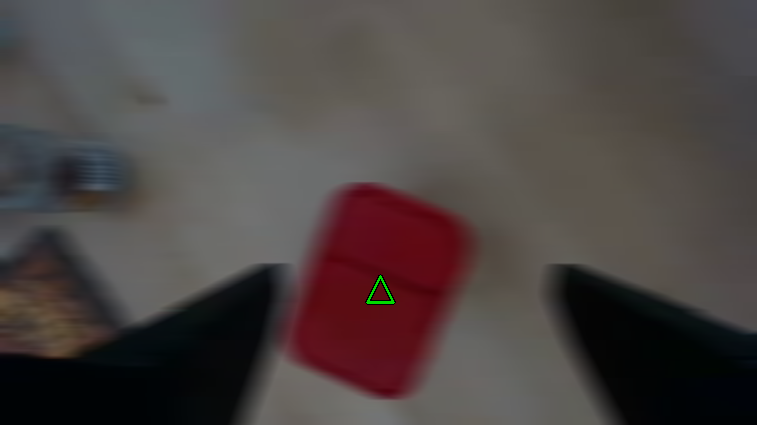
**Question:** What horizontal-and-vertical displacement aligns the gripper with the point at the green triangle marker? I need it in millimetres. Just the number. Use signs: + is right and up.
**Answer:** -11, -10

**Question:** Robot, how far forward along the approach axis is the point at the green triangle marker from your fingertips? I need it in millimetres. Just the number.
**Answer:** 11

